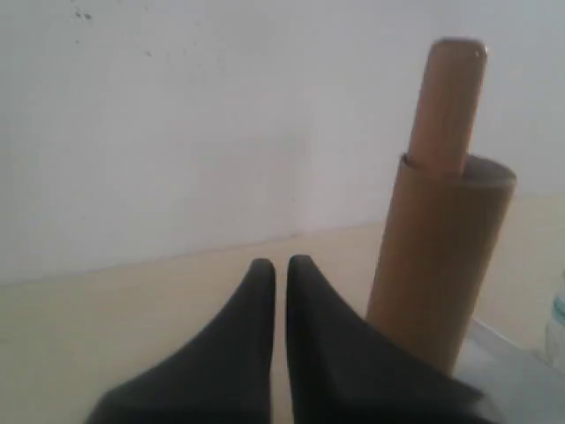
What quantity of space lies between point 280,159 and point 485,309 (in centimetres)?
33.2

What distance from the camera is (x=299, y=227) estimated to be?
690mm

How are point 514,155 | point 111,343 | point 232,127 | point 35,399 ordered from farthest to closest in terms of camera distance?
point 514,155 > point 232,127 > point 111,343 > point 35,399

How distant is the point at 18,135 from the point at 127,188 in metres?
0.130

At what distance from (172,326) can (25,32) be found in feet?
1.132

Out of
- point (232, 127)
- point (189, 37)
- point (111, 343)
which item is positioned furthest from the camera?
point (232, 127)

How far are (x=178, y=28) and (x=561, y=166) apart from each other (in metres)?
0.830

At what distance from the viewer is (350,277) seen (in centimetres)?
60.3

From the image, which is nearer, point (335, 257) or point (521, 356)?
point (521, 356)

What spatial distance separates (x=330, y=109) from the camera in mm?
631

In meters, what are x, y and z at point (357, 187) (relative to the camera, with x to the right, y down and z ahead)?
(0.127, -0.008, 0.712)

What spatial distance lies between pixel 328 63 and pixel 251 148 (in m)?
0.159

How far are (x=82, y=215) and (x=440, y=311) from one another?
1.514 feet

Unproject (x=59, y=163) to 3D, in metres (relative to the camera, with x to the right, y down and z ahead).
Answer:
(-0.255, -0.033, 0.506)

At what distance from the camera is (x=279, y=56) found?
0.567 m

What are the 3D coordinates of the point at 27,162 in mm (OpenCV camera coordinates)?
(-283, -33, 492)

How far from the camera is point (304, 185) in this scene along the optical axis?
663 mm

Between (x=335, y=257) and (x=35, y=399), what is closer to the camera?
(x=35, y=399)

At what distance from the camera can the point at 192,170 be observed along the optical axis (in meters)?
0.576

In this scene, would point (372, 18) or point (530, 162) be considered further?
point (530, 162)

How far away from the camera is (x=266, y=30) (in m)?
0.548

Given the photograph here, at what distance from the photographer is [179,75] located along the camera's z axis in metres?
0.525

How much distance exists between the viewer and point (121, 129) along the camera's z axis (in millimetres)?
520
